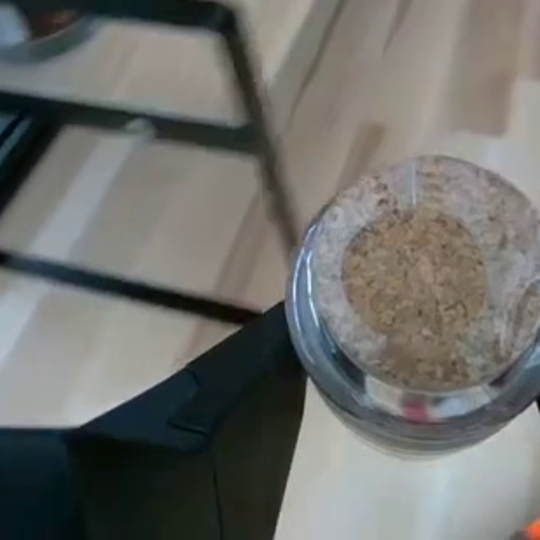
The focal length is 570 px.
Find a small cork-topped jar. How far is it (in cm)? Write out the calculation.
Position in the image: (429, 292)
Edge pixels: (346, 189), (512, 417)
Apparent span = sqrt((512 - 346)^2 + (417 - 189)^2) = 282 px
Actual span: about 3.9 cm
Distance = focal length * actual span / apparent span = 570 * 3.9 / 282 = 7.9 cm
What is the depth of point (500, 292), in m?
0.076
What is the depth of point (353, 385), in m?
0.075
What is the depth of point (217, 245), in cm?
30.4
